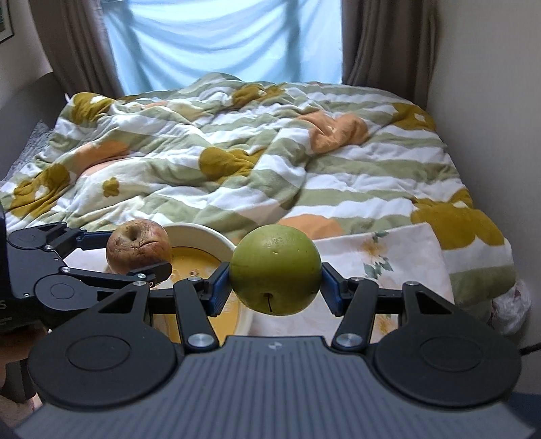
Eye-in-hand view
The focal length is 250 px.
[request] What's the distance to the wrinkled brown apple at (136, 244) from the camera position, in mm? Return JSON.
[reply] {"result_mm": 200}
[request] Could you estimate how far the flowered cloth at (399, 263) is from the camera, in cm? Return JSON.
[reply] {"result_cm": 26.7}
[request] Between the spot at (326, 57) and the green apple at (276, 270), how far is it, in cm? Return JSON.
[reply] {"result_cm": 135.0}
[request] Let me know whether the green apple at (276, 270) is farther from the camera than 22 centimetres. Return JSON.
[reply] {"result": false}
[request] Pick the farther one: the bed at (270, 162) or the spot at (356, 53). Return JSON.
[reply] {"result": "spot at (356, 53)"}
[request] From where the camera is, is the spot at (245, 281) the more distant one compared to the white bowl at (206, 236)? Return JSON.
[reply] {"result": false}
